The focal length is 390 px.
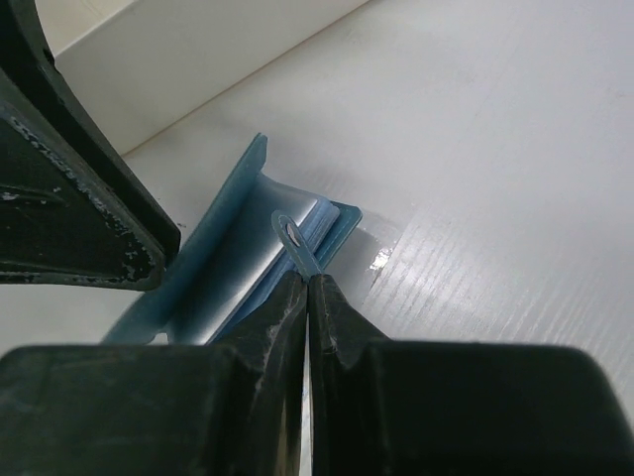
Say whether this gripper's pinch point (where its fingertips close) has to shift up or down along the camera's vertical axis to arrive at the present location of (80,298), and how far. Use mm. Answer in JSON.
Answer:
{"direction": "down", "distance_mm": 22}

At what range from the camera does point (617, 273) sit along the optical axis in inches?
6.42

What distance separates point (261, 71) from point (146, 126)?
0.274 feet

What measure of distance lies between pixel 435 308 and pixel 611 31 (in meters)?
0.168

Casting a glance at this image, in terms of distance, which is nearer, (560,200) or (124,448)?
(124,448)

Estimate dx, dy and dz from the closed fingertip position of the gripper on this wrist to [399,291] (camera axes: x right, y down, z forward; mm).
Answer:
(44, 8, 38)

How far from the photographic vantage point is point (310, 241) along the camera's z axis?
0.567 feet

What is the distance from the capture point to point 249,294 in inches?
6.65

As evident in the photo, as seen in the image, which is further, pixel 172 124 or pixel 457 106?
pixel 172 124

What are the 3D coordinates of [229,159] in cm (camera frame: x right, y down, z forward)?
(-5.3, -4.7, 24.2)

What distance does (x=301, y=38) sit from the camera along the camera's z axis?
0.807 feet

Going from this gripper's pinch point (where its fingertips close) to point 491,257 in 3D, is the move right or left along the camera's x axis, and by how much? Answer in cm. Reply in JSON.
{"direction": "right", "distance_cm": 8.5}

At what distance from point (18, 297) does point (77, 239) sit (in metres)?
0.197

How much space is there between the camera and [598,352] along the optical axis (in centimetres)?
15.7

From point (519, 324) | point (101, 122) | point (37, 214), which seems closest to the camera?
point (37, 214)

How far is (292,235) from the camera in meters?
0.166

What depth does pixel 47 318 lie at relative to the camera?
0.246 meters

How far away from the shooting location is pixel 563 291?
16.7 centimetres

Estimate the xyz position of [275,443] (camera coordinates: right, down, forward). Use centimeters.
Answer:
(-0.6, 3.3, 6.2)

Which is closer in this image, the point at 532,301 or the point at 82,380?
the point at 82,380

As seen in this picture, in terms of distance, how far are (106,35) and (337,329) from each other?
19.4cm

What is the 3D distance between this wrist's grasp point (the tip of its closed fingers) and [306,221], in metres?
0.034

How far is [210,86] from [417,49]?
13.0cm

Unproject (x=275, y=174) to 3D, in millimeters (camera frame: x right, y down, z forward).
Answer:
(-23, -36, 229)

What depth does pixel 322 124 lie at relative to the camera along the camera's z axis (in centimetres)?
23.0

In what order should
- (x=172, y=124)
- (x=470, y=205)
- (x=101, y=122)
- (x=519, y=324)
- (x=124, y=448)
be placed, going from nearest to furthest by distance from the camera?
(x=124, y=448) < (x=519, y=324) < (x=470, y=205) < (x=101, y=122) < (x=172, y=124)

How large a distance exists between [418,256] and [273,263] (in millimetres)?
71
